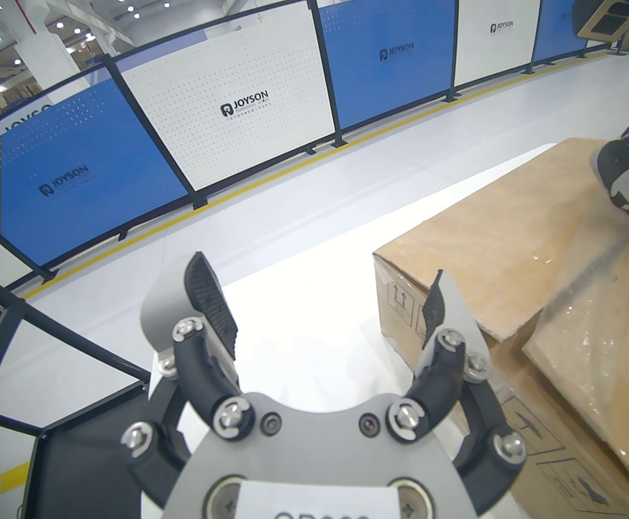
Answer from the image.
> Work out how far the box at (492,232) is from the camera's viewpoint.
About 0.6 feet.
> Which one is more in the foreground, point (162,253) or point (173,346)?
Point (173,346).
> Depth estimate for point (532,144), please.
About 5.4 feet.
